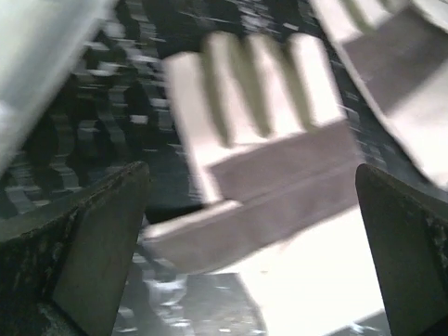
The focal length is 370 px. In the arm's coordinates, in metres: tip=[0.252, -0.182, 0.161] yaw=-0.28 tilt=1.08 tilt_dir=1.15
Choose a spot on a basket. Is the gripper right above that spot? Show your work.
Basket: at (29, 11)
Spot straight below the gripper: (207, 183)
Error right in the image ≈ -0.125 m
Error up in the image ≈ 0.107 m
Image right, in the arm's axes = (cos(yaw), sin(yaw)) = (cos(-0.28), sin(-0.28)) = (0.961, -0.276)
Image up, in the arm's axes = (-sin(yaw), cos(yaw)) = (0.276, 0.961)
Move = error right * image right + error up * image up = -0.125 * (0.961, -0.276) + 0.107 * (0.276, 0.961) = (-0.091, 0.137) m
Target = tip + move = (0.252, -0.182) + (-0.091, 0.137) = (0.161, -0.045) m
Length of the move = sqrt((-0.091)^2 + 0.137^2) = 0.164 m
Lined up (within 0.02 m)? 0.164 >= 0.02, so no
